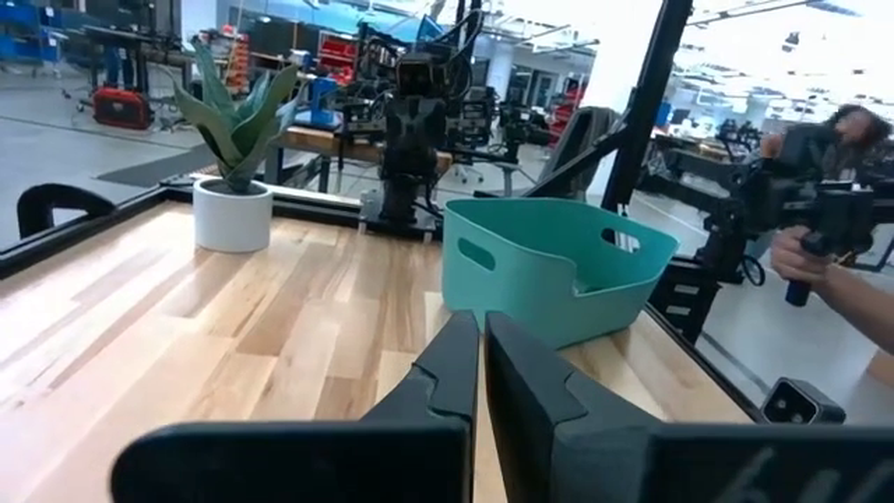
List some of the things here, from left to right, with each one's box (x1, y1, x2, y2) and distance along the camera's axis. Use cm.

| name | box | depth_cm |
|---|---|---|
| wooden workbench | [0, 203, 746, 503] | 39.3 |
| red tool bag | [92, 88, 152, 130] | 433.3 |
| potted green plant | [173, 43, 299, 253] | 56.9 |
| wooden workbench | [278, 127, 453, 173] | 169.1 |
| teal plastic basket | [441, 198, 679, 349] | 43.7 |

